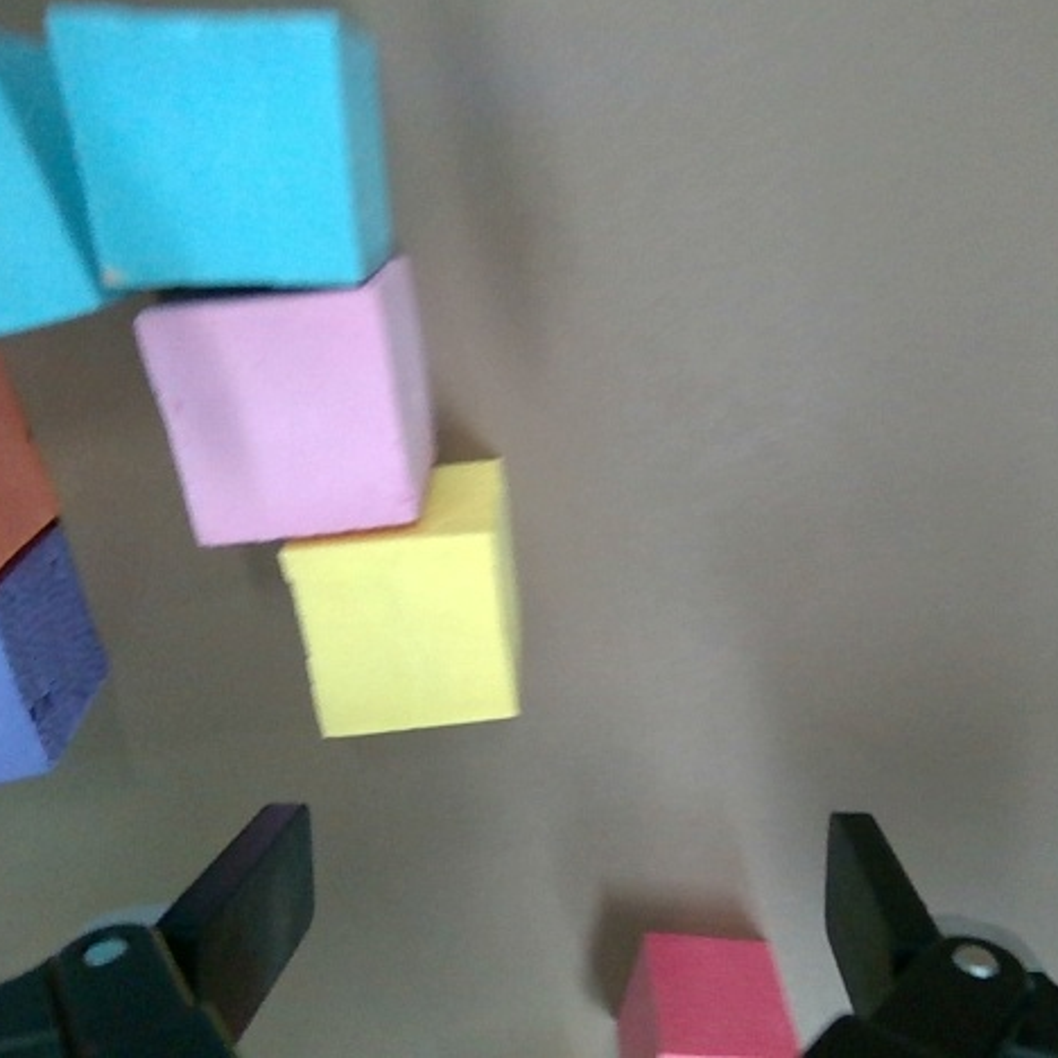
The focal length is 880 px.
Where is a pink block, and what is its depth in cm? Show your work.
Pixel: (290, 392)
Edges: (272, 291), (318, 533)
Size in the image = √((318 - 272)² + (533 - 291)²) = 246 px
Physical size ≈ 6.4 cm
Distance from the camera = focal length · physical size / size in the image = 880 · 6.4 / 246 = 22.9 cm
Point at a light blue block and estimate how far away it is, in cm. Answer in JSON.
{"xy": [224, 129], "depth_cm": 19.8}
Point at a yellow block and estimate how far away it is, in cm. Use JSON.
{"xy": [410, 606], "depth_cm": 24.8}
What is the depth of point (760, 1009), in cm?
36.1
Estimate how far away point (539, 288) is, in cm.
27.4
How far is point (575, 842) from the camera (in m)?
0.364
